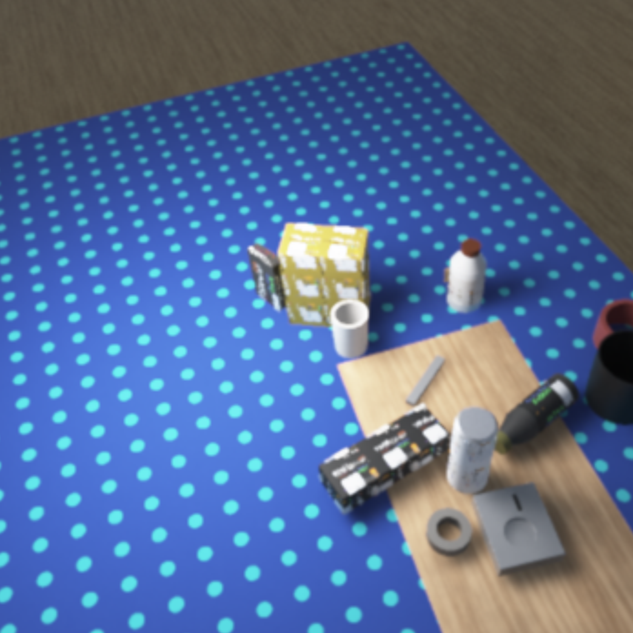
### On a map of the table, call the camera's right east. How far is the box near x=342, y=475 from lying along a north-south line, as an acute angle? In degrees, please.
63 degrees

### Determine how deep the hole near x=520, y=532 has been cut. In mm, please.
7 millimetres

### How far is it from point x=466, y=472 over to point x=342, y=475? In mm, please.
157 millimetres

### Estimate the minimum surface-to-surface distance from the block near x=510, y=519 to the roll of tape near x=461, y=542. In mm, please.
14 millimetres

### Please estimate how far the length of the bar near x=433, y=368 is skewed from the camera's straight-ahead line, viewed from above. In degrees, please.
39 degrees

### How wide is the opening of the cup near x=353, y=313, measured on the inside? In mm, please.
47 millimetres

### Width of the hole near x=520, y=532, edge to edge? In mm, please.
40 millimetres

